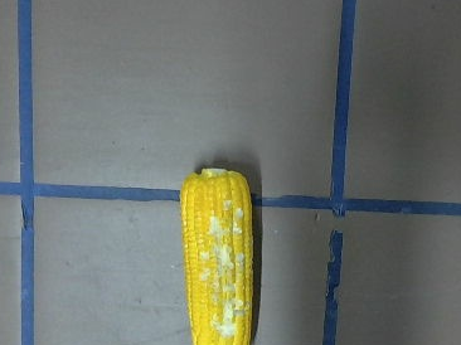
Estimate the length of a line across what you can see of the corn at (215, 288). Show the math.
Physical span ~ 4.7 cm
Edges: (186, 290), (252, 286)
Apparent span = sqrt((252 - 186)**2 + (290 - 286)**2) = 66 px
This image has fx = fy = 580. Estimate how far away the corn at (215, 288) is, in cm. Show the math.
Depth = focal length * physical span / apparent span = 580 * 4.7 / 66 = 41.3 cm
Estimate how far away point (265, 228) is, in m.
0.45
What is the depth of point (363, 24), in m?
0.43
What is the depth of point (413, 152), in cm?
44.3
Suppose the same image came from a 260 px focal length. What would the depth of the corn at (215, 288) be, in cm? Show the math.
Depth = focal length * physical span / apparent span = 260 * 4.7 / 66 = 18.5 cm
